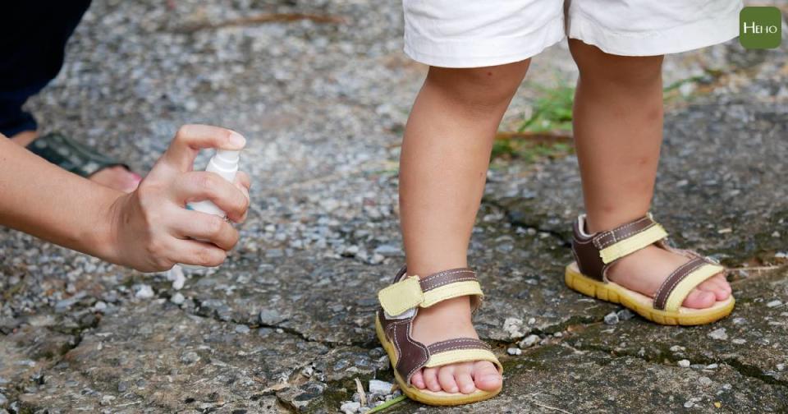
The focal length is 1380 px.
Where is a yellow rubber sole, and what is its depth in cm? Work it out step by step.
Position in the image: (644, 301)
Edges: (564, 281), (730, 314)
Size in the image = √((730 − 564)² + (314 − 281)²) = 169 px
Physical size ≈ 13.3 cm
Distance from the camera = focal length × physical size / size in the image = 1380 × 13.3 / 169 = 108.6 cm
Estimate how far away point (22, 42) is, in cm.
131.1
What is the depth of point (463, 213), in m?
1.002
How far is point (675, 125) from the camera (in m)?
1.466
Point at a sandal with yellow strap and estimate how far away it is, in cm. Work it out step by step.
Position in the image: (641, 304)
Edges: (572, 245), (731, 309)
Size in the image = √((731 − 572)² + (309 − 245)²) = 171 px
Physical size ≈ 13.7 cm
Distance from the camera = focal length × physical size / size in the image = 1380 × 13.7 / 171 = 110.6 cm
